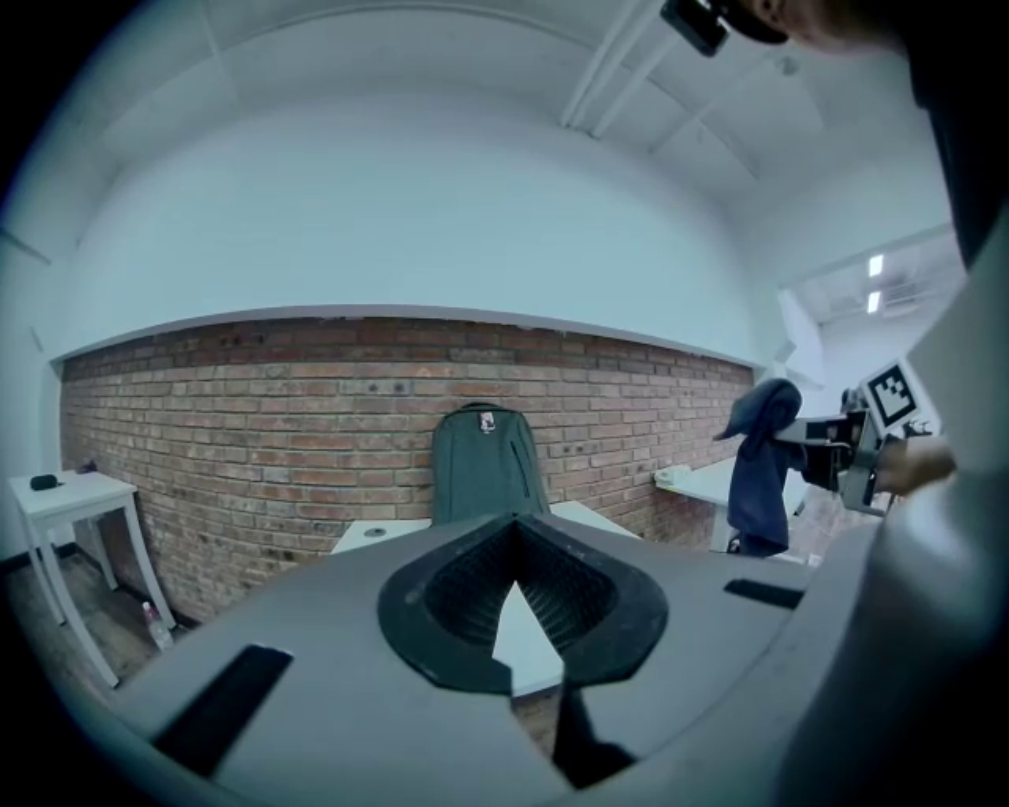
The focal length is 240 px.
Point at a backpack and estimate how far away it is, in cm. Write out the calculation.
Position in the image: (484, 446)
Endpoints: (434, 466), (536, 455)
Size in the image = sqrt((536 - 434)**2 + (466 - 455)**2) = 103 px
Real size ~ 27.7 cm
Depth = focal length * real size / size in the image = 240 * 27.7 / 103 = 64.5 cm
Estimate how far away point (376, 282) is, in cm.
59.9
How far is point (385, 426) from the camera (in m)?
0.712
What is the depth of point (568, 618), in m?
0.068
